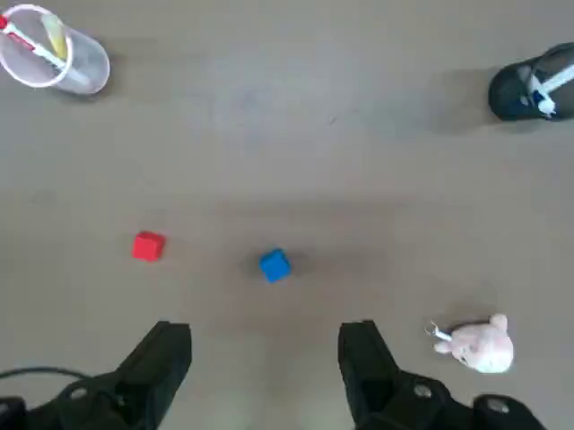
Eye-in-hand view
Making a two-panel strip of the red magnetic block at <148, 244> and the blue block at <273, 263> arranged as they are in the photo, which panel goes on the right, the red magnetic block at <148, 244> or the blue block at <273, 263>? Answer: the blue block
Someone behind the camera is looking at the blue block at <273, 263>. Which way should they turn their head to see the red magnetic block at <148, 244>, right or left? Answer: left
